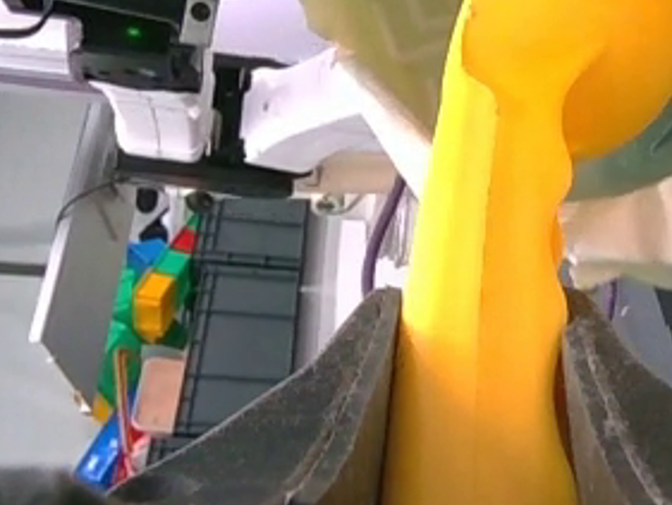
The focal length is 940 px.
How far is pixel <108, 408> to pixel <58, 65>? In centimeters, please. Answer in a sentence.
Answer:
The estimated distance from pixel <58, 65> to pixel <108, 408> is 210cm.
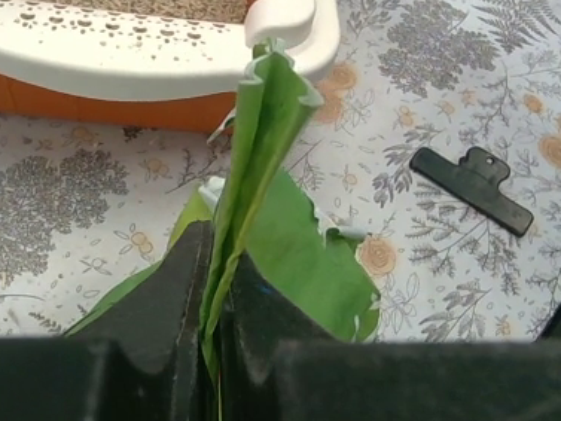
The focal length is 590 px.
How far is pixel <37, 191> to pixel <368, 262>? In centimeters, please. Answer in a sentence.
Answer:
The estimated distance from pixel <368, 262> to pixel <37, 191> is 23cm.
